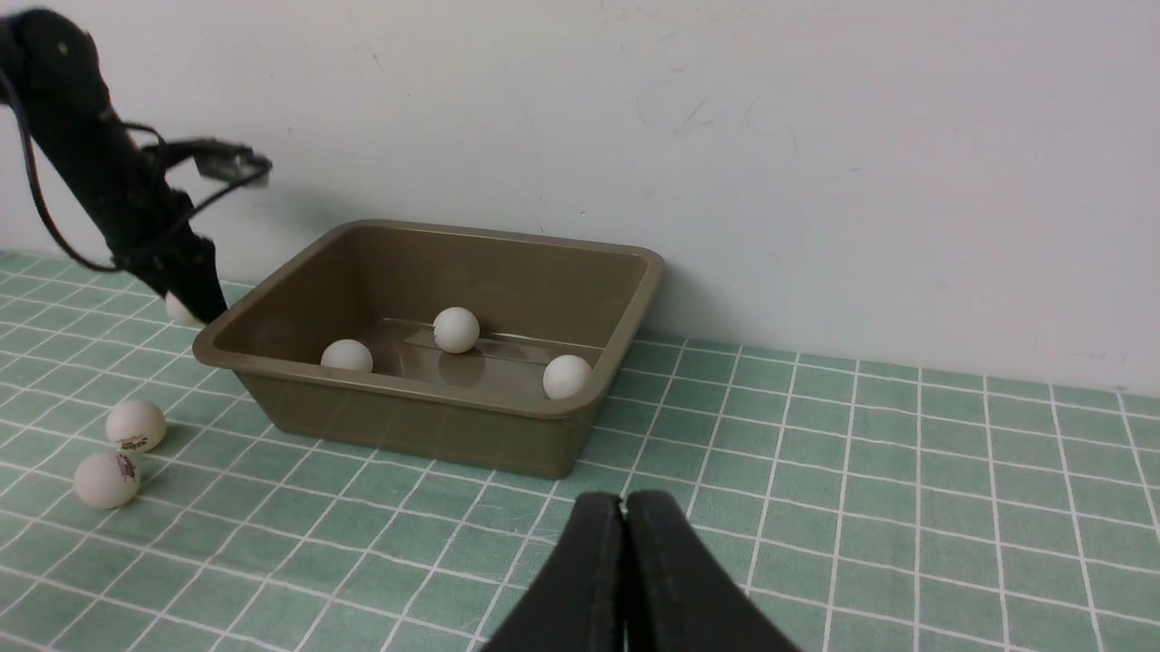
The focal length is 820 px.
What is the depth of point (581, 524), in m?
0.10
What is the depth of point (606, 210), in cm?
70.0
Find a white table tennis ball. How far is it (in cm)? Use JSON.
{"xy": [457, 324], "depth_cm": 71.1}
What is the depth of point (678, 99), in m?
0.63
